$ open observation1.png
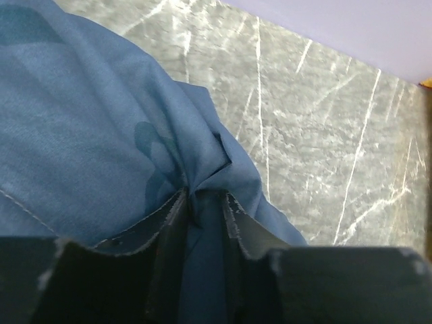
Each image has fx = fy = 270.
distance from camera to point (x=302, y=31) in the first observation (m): 0.38
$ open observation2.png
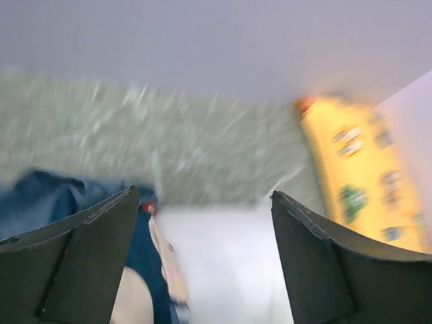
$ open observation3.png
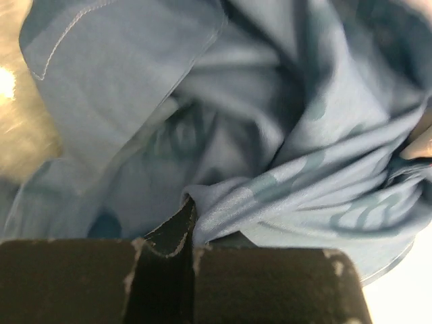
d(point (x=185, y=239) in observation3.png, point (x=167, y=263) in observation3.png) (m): 0.04
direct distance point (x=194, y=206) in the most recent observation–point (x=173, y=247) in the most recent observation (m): 0.04
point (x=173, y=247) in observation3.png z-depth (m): 0.07
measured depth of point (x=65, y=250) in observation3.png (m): 0.03
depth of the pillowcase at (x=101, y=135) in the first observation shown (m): 0.17
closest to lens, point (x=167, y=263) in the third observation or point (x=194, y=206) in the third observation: point (x=167, y=263) in the third observation
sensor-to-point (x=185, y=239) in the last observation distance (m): 0.08
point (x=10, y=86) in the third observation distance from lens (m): 0.22
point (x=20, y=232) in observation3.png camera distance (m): 0.23
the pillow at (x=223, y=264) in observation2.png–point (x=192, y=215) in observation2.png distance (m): 0.11
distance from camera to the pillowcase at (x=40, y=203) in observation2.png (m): 0.37
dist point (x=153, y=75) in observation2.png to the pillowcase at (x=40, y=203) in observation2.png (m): 0.36
